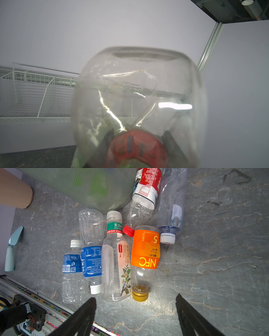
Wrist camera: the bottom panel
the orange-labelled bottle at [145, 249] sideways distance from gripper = right by 2.3 cm
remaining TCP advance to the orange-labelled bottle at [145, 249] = 12.0 cm
